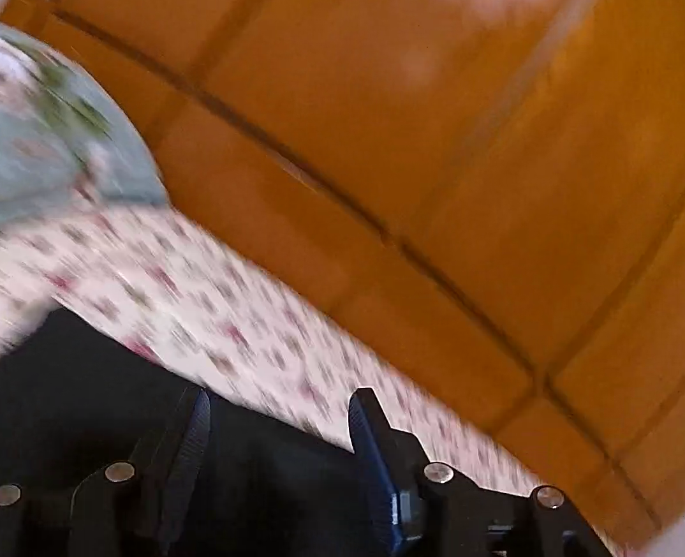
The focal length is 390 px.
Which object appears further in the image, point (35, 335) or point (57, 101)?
point (57, 101)

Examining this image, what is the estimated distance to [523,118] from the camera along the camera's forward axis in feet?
1.67

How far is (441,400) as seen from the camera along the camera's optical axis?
2.113ft

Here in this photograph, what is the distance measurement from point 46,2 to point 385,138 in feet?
2.23

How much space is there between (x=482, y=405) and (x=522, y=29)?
0.62 metres

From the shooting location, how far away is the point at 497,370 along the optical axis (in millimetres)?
628

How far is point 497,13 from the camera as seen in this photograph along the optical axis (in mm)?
459

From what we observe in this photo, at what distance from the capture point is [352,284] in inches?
23.21

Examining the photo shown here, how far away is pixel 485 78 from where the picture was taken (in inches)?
19.41

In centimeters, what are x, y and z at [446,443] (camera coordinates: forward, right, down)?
(50.8, 15.3, 23.0)

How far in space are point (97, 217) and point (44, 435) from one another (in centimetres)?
26.2

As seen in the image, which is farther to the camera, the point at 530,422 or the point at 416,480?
the point at 530,422

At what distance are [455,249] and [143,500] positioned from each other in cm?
55.6

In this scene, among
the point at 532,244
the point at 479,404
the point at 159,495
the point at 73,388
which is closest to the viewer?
the point at 159,495

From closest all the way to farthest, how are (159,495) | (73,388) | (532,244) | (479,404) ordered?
1. (159,495)
2. (73,388)
3. (532,244)
4. (479,404)

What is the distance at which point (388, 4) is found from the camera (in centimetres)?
46.3

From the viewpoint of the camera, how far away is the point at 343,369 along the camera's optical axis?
47.7 cm

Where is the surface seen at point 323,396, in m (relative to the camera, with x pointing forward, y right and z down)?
(0.398, -0.018, 0.123)

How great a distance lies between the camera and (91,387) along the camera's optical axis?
0.646 feet

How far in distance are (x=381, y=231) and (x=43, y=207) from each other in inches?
17.19

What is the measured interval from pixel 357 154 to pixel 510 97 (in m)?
0.25

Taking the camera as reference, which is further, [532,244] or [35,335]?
[532,244]

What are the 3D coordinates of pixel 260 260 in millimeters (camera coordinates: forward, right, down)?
(579, -122, -27)
